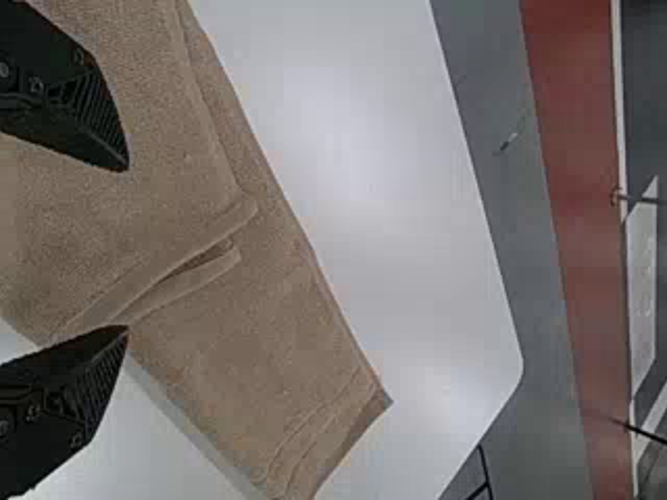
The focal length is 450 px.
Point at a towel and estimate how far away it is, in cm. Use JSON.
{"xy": [161, 248], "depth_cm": 31.4}
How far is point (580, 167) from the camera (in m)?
2.440
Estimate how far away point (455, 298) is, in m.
0.555
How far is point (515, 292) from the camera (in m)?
2.346
